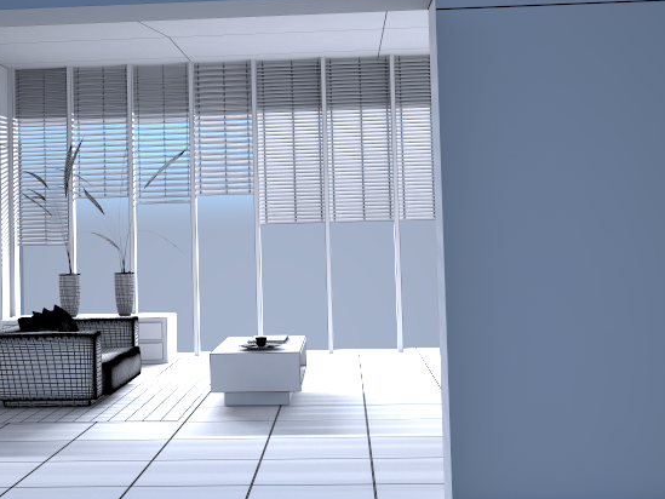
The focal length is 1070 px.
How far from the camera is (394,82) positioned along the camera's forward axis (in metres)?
10.9

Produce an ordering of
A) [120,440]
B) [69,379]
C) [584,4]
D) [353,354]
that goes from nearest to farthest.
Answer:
1. [584,4]
2. [120,440]
3. [69,379]
4. [353,354]

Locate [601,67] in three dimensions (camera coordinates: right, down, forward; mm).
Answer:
(1187, -808, 4761)

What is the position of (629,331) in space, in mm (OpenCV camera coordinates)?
(1289, 352, 4778)

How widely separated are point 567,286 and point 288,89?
672 centimetres

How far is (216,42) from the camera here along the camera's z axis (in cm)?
995

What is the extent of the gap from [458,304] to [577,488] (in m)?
0.94

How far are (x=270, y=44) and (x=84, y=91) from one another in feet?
7.91

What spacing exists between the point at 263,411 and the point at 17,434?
1.70 meters

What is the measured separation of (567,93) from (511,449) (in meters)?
1.58

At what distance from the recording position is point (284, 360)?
769cm

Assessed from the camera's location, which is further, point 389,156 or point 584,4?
point 389,156

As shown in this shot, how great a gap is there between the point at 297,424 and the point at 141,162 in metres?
4.92

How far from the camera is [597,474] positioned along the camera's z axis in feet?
15.7

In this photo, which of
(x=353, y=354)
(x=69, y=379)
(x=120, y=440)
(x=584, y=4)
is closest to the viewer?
(x=584, y=4)

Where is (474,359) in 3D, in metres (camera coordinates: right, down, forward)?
(0.62, 0.48, 4.79)

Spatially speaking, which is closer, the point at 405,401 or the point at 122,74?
the point at 405,401

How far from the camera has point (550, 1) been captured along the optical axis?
4.76 m

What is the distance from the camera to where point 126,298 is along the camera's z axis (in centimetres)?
1063

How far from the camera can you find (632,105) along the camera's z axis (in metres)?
4.76

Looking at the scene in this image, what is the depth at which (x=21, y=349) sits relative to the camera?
7.70m

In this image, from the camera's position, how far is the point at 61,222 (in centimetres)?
1074
